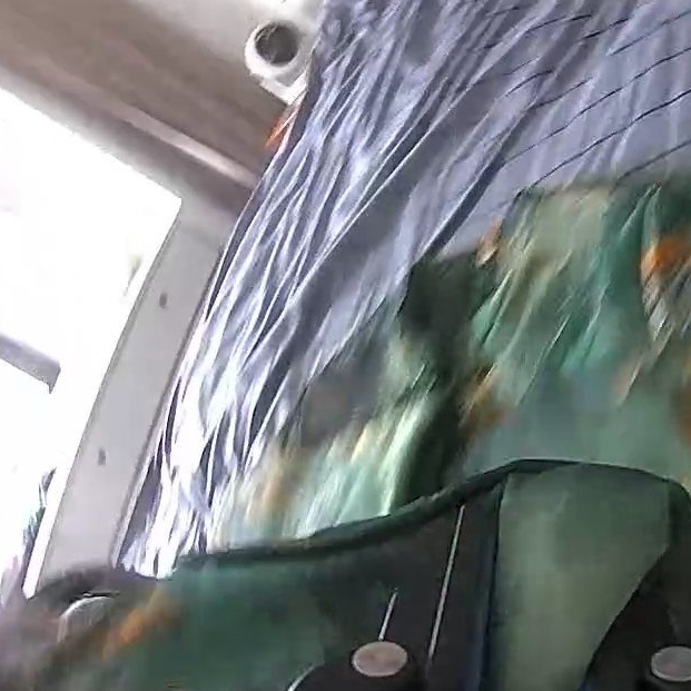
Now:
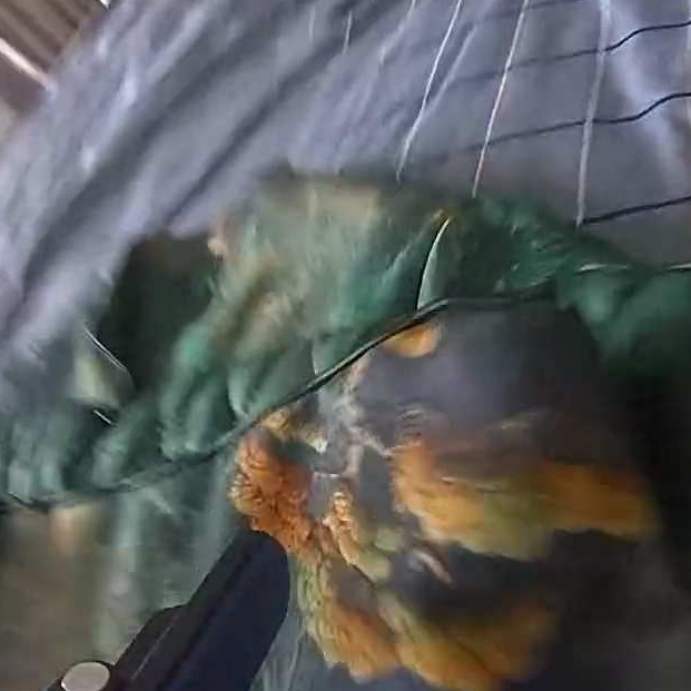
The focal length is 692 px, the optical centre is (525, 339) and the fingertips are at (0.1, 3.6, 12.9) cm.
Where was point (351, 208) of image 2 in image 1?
[588, 204]
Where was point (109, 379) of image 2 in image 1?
[413, 359]
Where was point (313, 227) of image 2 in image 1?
[564, 221]
